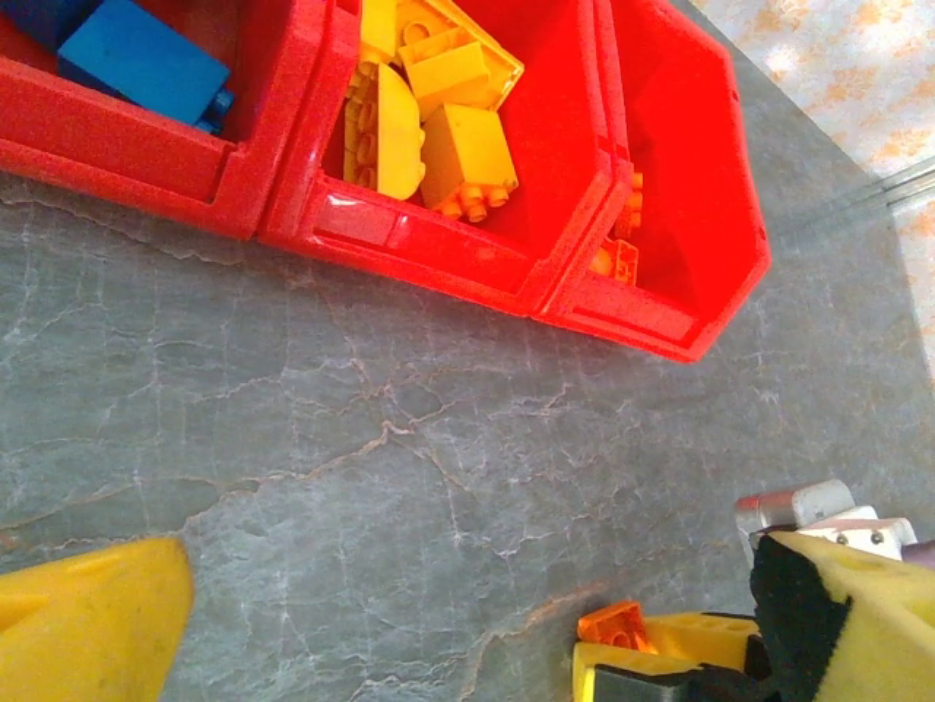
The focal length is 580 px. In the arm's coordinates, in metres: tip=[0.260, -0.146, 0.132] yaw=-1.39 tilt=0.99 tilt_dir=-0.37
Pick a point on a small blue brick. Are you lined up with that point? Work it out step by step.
Small blue brick: at (124, 54)
Where the gripper would land if lowered straight down: (240, 562)
Gap right in the image ≈ -0.063 m
Gap up in the image ≈ 0.146 m
Image right, in the arm's axes = (cos(yaw), sin(yaw)) = (cos(-1.39), sin(-1.39)) = (0.180, -0.984)
Image up, in the arm's axes = (-sin(yaw), cos(yaw)) = (0.984, 0.180)
Move = gap right × image right + gap up × image up = -0.063 × (0.180, -0.984) + 0.146 × (0.984, 0.180) = (0.132, 0.088) m
New position = tip + move = (0.260, -0.146) + (0.132, 0.088) = (0.392, -0.058) m
Length of the move = √(0.132² + 0.088²) = 0.159 m
Lined up (within 0.02 m)? 0.159 ≥ 0.02, so no
